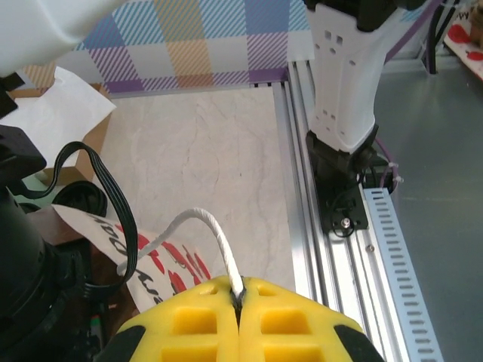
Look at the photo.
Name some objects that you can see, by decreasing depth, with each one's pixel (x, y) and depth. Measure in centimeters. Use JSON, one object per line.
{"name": "white paper sheet", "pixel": [71, 107], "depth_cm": 58.1}
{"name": "cardboard box", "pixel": [82, 170], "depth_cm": 52.0}

